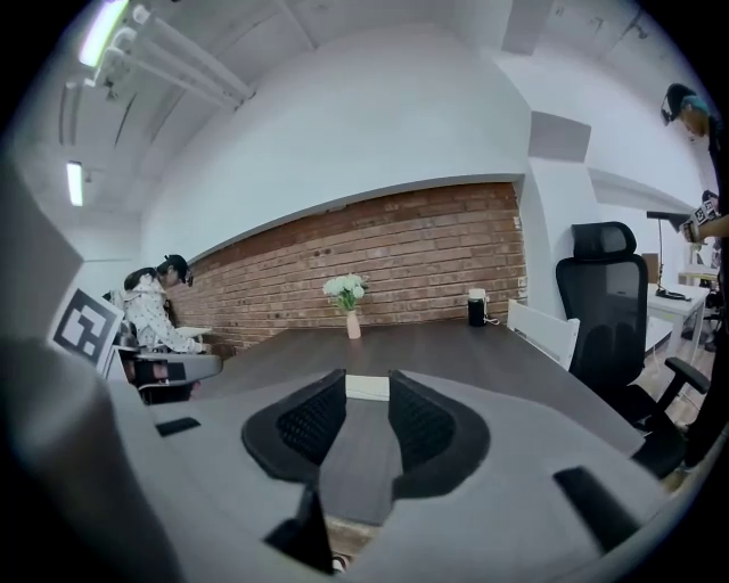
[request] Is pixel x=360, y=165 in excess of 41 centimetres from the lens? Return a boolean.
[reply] True
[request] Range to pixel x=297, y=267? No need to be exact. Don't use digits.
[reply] One hundred two centimetres
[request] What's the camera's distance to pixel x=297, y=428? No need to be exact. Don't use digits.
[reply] Six centimetres
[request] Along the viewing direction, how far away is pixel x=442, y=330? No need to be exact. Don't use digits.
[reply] Seventy centimetres
